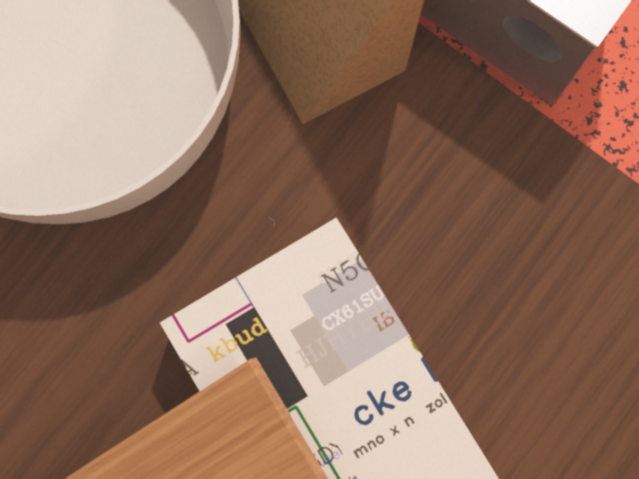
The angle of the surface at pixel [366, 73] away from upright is 0 deg.
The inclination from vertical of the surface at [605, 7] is 90 deg.
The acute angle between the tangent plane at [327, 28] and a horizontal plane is 68 deg.
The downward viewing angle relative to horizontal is 80 deg.
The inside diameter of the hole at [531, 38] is 0.022 meters.
